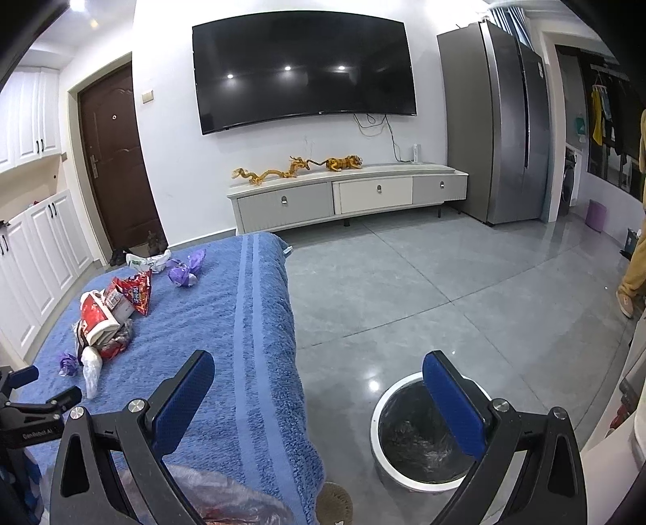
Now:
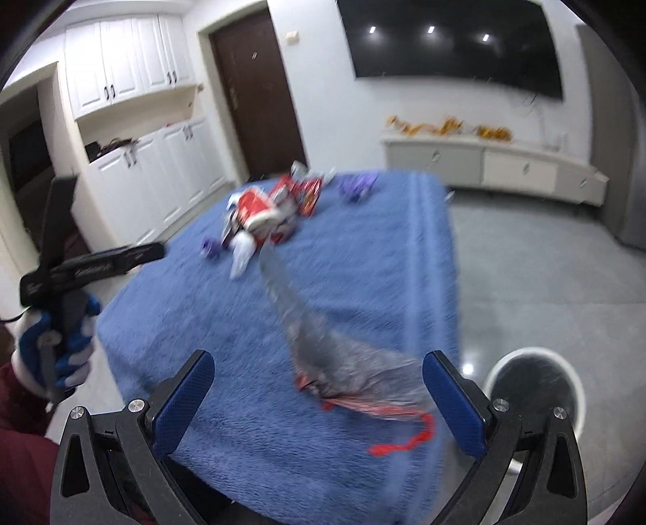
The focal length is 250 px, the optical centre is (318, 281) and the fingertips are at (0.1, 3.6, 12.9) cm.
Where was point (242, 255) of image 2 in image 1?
[90, 373]
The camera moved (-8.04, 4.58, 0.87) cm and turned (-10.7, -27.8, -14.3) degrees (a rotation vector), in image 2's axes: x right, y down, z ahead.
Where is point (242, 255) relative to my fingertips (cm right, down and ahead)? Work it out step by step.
Match in image 1: (90, 373)
Lens distortion: too large to triangulate
Depth by eye ≈ 34.3 cm
Right of the camera ≈ -10.9 cm
Down from the camera ≈ -3.7 cm
Offset = (right, down, depth) − fingertips = (-10.9, -3.7, 34.3) − (0.1, 3.6, 12.9) = (-11.0, -7.3, 21.4) cm
Between the fingers? no
